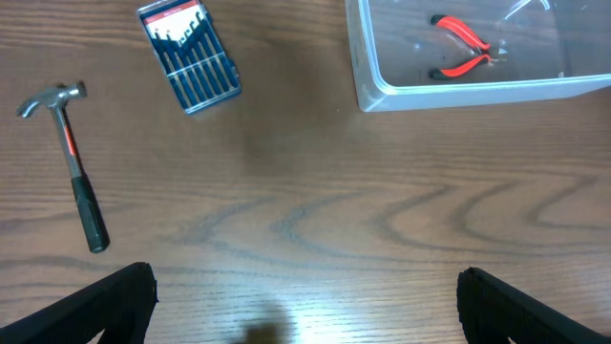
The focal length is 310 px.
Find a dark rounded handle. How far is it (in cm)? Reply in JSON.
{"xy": [98, 242], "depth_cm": 31.7}
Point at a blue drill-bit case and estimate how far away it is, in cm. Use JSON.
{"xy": [200, 71], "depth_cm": 34.7}
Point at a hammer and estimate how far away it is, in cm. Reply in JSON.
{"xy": [53, 96], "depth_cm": 33.1}
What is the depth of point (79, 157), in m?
0.332
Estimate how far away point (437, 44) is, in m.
0.391
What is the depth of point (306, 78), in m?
0.370
